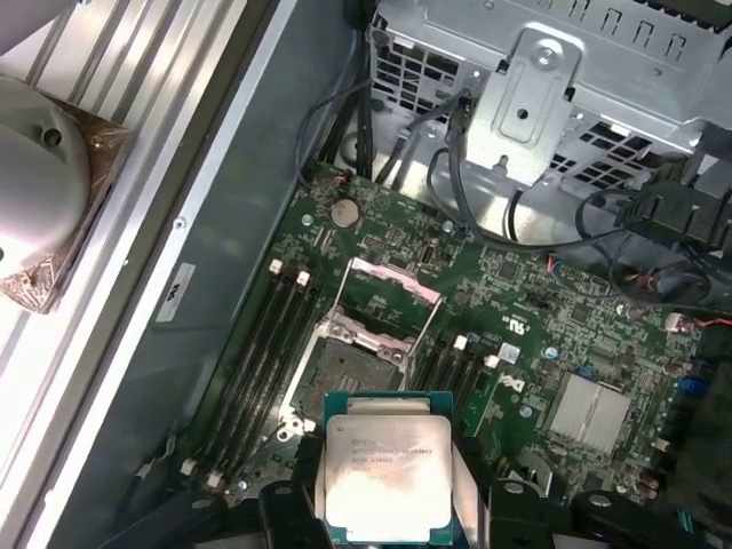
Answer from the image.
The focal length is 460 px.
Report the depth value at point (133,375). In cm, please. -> Around 20.8 cm.
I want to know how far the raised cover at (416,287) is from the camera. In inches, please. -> 12.7 in or so.
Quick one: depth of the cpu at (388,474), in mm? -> Somewhere near 153 mm.
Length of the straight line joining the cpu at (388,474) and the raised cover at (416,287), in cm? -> Approximately 18.1 cm.
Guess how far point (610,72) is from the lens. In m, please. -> About 0.248 m from the camera.
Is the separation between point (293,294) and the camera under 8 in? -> No.
